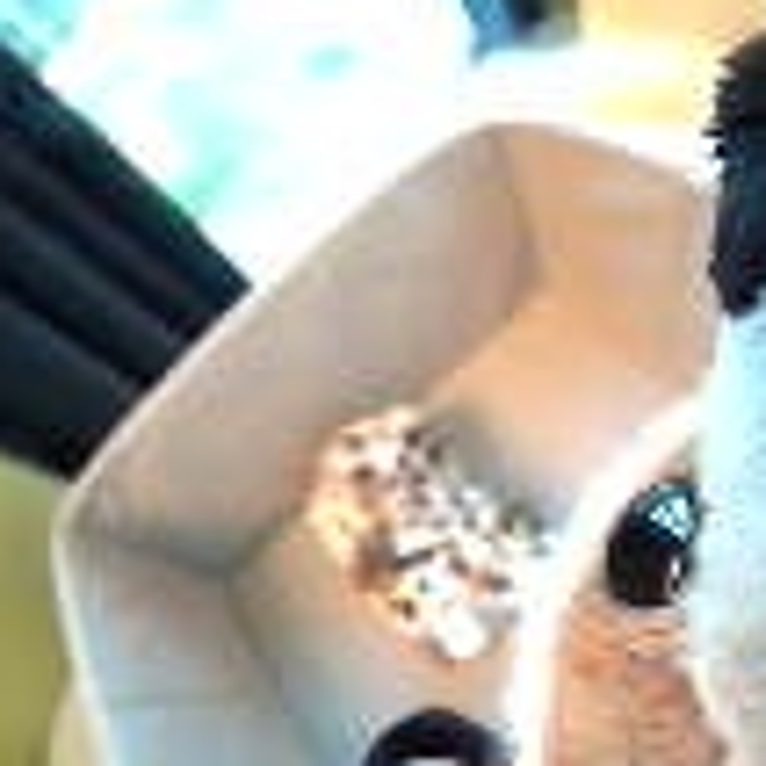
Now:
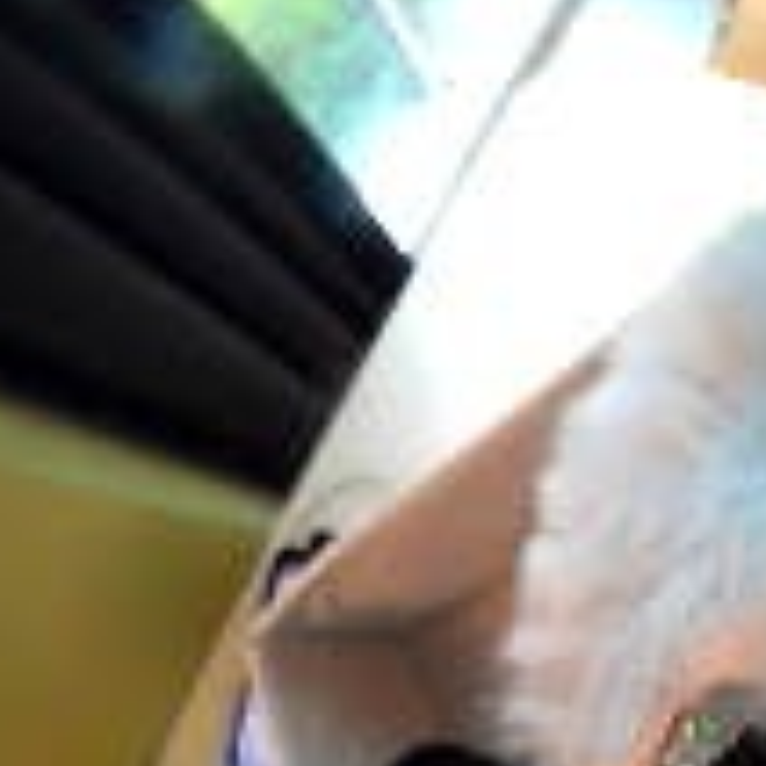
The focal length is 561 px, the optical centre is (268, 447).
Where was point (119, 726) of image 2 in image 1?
[12, 697]
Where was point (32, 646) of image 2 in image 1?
out of view
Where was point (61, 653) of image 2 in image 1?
out of view
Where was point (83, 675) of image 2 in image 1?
out of view
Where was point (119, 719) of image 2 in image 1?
[12, 690]
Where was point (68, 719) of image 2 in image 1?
out of view
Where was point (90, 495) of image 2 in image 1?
out of view
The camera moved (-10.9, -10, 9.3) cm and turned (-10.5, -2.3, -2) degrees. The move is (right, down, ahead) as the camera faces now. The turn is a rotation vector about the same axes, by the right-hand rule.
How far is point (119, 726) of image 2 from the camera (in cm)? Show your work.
Same point in image 1: (12, 697)
Lens distortion: too large to triangulate
Depth by eye ≈ 45.1 cm
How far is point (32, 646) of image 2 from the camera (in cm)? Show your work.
Same point in image 1: out of view, so can't triangulate
Depth by eye ≈ 36.9 cm
